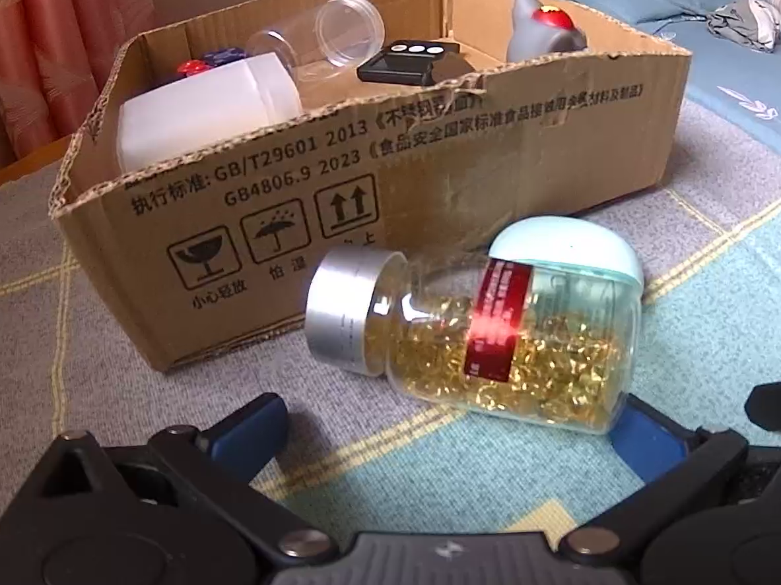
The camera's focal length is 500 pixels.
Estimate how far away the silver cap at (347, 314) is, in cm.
15.3
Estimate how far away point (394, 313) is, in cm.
13.7
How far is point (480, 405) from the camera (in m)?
0.140
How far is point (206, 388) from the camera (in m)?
0.160
